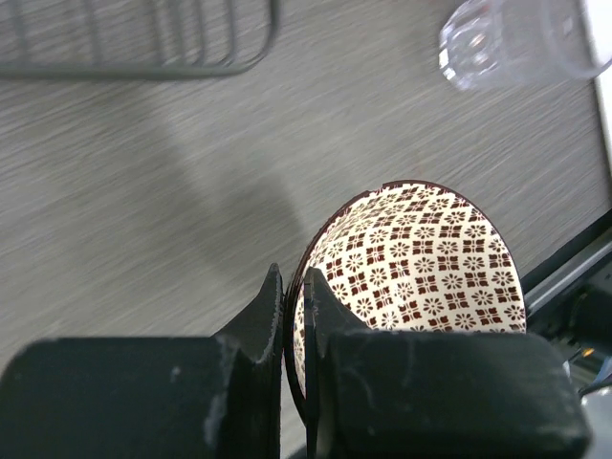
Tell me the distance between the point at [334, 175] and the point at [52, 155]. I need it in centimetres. 17.0 centimetres
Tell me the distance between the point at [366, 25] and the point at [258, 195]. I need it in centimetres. 14.3 centimetres
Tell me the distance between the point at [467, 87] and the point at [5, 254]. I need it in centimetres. 33.3 centimetres
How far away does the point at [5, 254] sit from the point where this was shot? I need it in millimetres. 196 millimetres
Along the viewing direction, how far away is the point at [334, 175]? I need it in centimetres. 26.7 centimetres
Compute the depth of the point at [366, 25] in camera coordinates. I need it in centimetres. 26.2 centimetres
